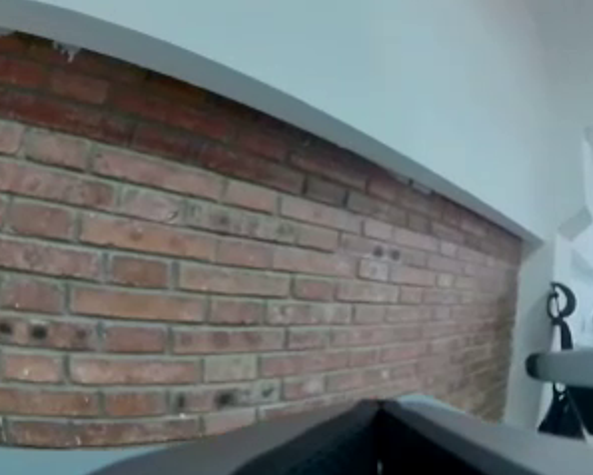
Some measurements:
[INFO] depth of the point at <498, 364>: 117.9 cm
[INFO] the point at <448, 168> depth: 74.8 cm
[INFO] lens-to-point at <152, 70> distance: 52.1 cm
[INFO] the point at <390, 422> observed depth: 8.7 cm
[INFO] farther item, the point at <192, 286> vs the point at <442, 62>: the point at <442, 62>
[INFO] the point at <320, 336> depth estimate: 67.9 cm
